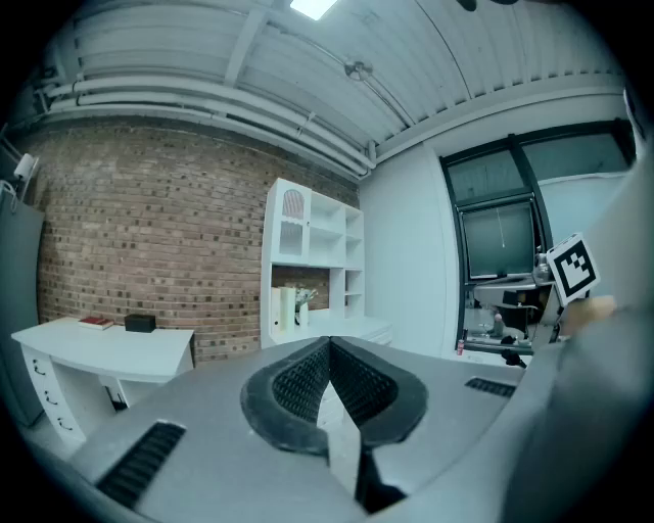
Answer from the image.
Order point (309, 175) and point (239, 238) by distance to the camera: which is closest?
point (239, 238)
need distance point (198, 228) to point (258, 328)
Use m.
0.938
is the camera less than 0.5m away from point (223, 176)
No
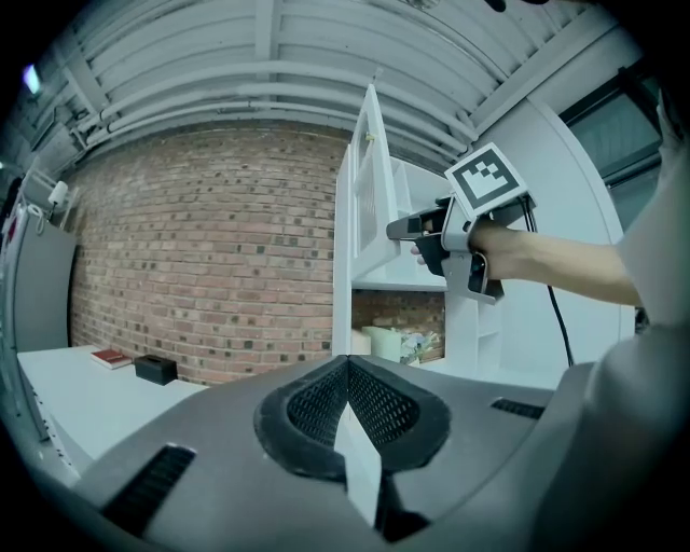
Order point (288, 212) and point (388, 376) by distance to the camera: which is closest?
point (388, 376)
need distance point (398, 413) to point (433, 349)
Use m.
1.096
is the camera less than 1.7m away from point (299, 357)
Yes
